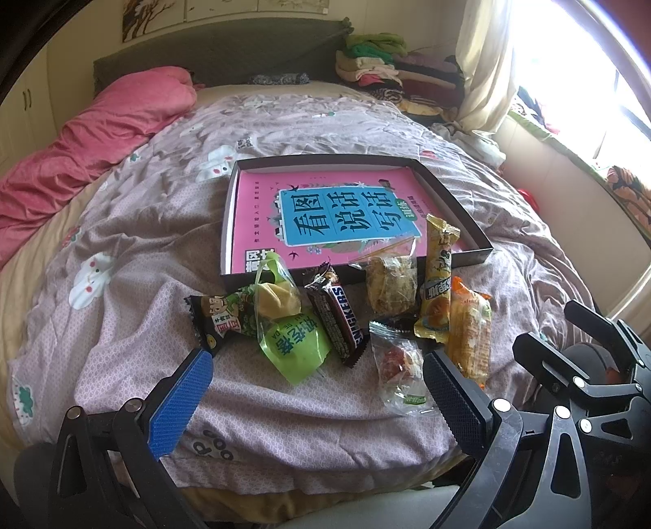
Query: Distance between the yellow packet located at column 438, row 285 and the green packet located at column 291, row 342 please
(in centimetres)
Result: Around 12.9 cm.
Query: So how far away from us is the orange packet located at column 468, row 338 in this picture? (in centimetres)
Result: It's 18.7 cm away.
Query: How far from the camera would you say the point at column 311, row 79 is? (in centimetres)
Result: It's 149.5 cm away.
Query: How far is the point at column 250, row 161 away from the shallow dark box located at column 453, row 209? (in centimetres)
Result: Looks like 30.9 cm.
Query: camera to the shallow dark box located at column 453, row 209 distance pls
(in centimetres)
Result: Approximately 31.8 cm.
Query: 7.1 cm: is the green packet located at column 291, row 342 farther than that from the camera? (Y/N)
Result: Y
Query: Along the viewing direction, how far away is the yellow packet located at column 438, row 285? (in centimetres)
Result: Somewhere near 19.7 cm.
Query: Which one's further back, the point at column 428, row 412 or the point at column 331, row 143?
Result: The point at column 331, row 143 is further away.
